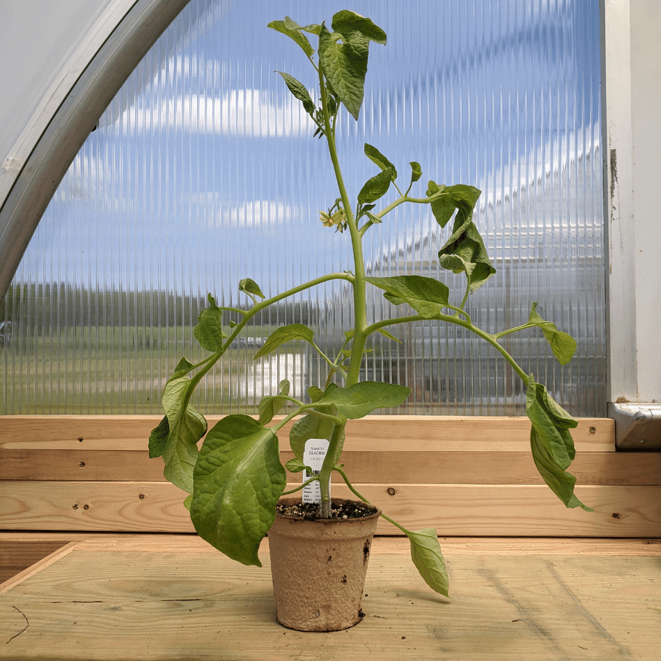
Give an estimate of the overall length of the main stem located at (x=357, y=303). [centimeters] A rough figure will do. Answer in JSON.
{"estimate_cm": 39}
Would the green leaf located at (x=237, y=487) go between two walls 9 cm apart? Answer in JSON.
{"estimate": true}
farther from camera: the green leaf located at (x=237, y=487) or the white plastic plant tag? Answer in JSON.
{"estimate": "white plastic plant tag"}
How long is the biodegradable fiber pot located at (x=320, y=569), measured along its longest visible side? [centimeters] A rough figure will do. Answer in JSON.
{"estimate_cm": 12}
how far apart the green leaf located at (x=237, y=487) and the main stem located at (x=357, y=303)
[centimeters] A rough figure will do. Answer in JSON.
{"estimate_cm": 20}
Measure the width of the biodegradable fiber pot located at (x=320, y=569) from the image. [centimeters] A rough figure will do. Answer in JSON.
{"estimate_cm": 8}
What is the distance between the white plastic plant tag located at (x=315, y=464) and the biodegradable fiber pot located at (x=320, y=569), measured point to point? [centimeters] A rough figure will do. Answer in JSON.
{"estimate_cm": 11}
